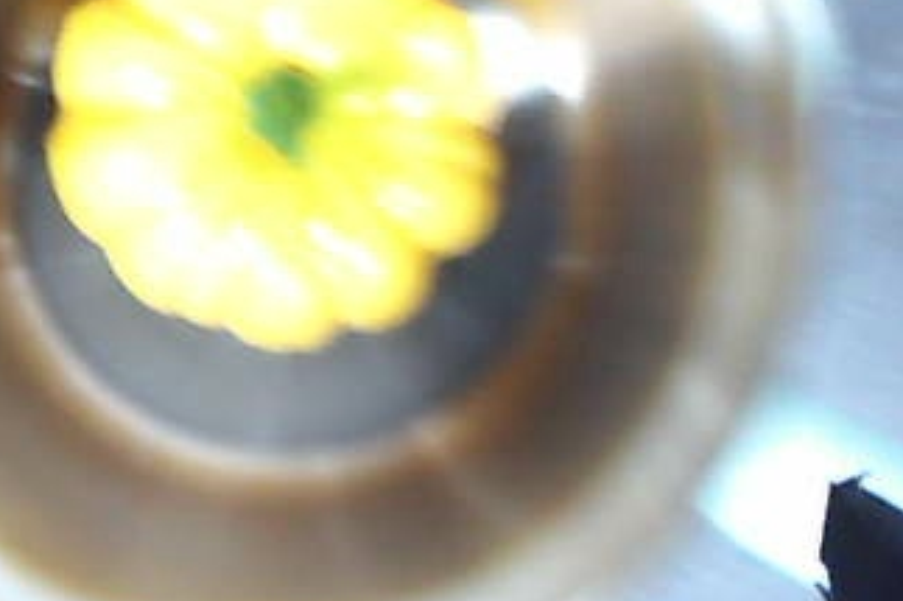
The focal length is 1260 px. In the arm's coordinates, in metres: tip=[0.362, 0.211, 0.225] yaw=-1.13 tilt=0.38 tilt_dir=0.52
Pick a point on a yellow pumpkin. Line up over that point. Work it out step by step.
Yellow pumpkin: pixel (272, 118)
Spot straight below the gripper: (372, 400)
Gap right in the image: about -0.017 m
Gap up in the image: about 0.047 m
Image right, in the arm's axes = (cos(yaw), sin(yaw)) = (cos(-1.13), sin(-1.13)) = (0.427, -0.904)
Image up, in the arm's axes = (-sin(yaw), cos(yaw)) = (0.904, 0.427)
Move = gap right * image right + gap up * image up = -0.017 * (0.427, -0.904) + 0.047 * (0.904, 0.427) = (0.035, 0.035) m
New position = tip + move = (0.362, 0.211) + (0.035, 0.035) = (0.397, 0.246) m
Length of the move = sqrt(0.035^2 + 0.035^2) = 0.049 m
Already lined up (within 0.02 m)? 0.049 >= 0.02, so no
